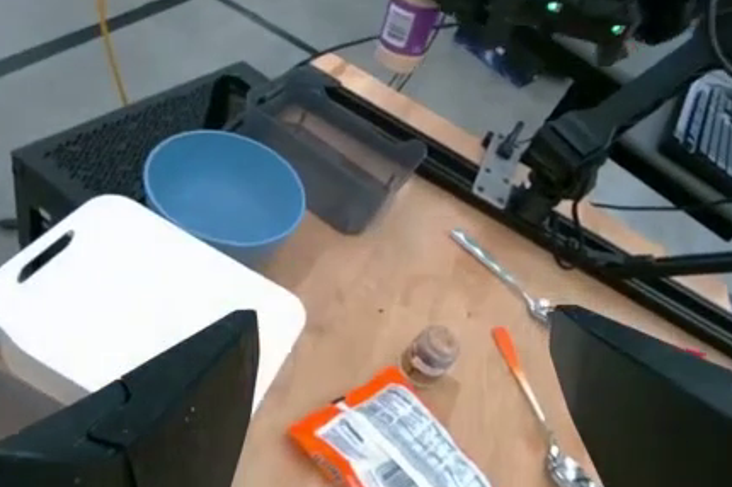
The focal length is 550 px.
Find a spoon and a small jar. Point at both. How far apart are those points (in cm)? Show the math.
Spoon: pixel (567, 472), depth ≈ 50.6 cm
Small jar: pixel (431, 353), depth ≈ 49.3 cm
Gap in the image plane ≈ 17.1 cm
Depth gap = 50.6 - 49.3 = 1.3 cm
Distance = √(gap in the image plane² + depth gap²) = √(17.1² + 1.3²) = 17.1 cm
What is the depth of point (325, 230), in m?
0.625
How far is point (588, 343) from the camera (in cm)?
9.2
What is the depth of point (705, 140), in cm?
97.8
